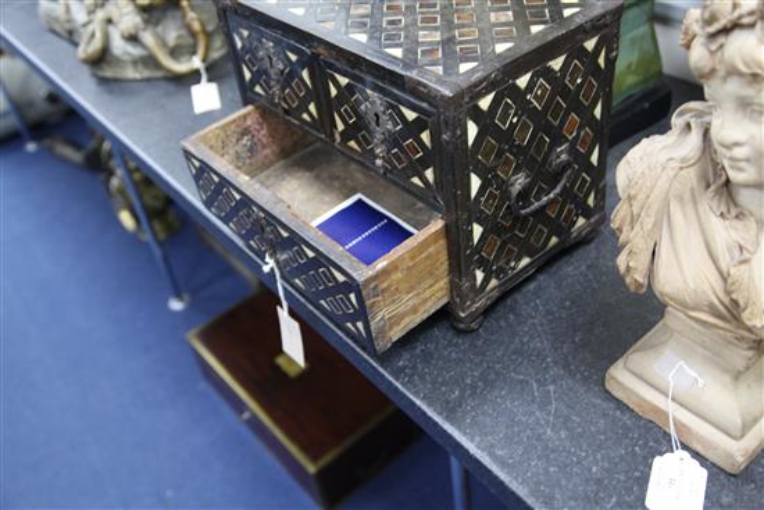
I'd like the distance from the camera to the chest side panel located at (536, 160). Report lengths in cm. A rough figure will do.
113 cm or so.
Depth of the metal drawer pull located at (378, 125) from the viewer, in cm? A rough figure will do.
Roughly 112 cm.
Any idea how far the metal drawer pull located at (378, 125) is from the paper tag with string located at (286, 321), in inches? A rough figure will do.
Roughly 9 in in a straight line.
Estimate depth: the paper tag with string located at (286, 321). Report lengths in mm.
Approximately 1225 mm.
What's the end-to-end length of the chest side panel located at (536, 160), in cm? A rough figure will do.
Maybe 27 cm.
